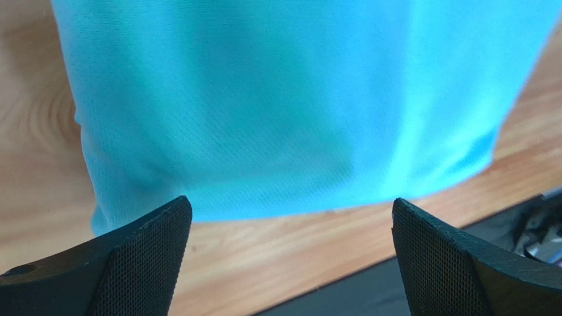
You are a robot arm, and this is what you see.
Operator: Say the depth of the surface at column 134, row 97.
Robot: approximately 13.3 cm
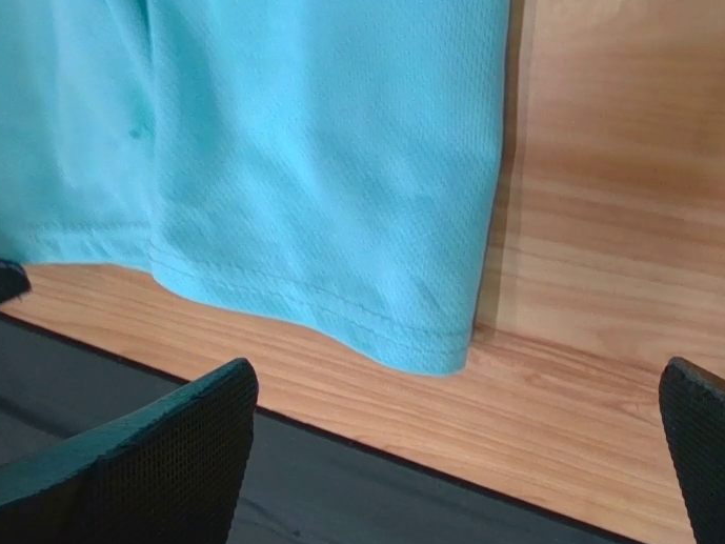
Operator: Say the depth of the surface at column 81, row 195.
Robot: approximately 26.5 cm
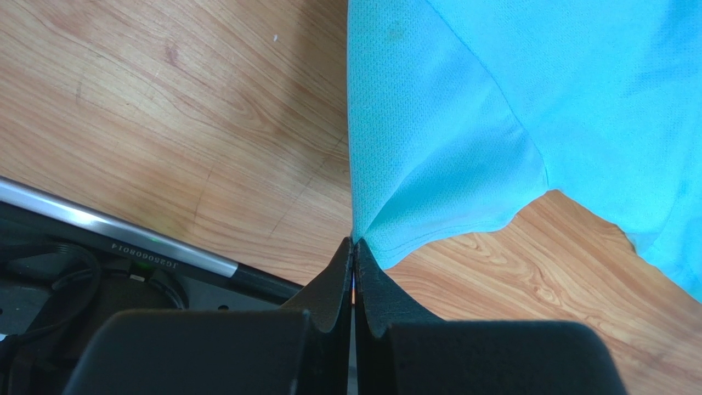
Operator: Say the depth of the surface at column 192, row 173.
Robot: approximately 18.4 cm
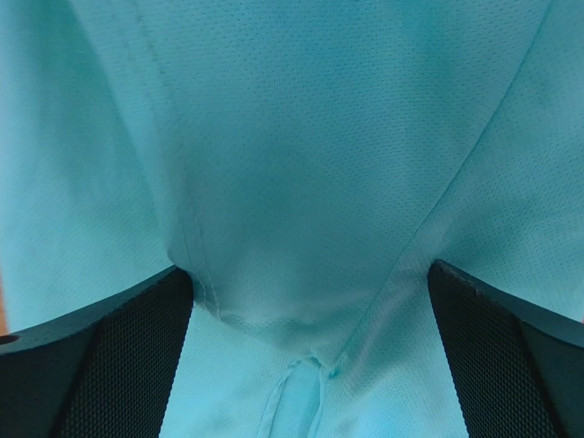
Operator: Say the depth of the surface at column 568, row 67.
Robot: approximately 11.4 cm
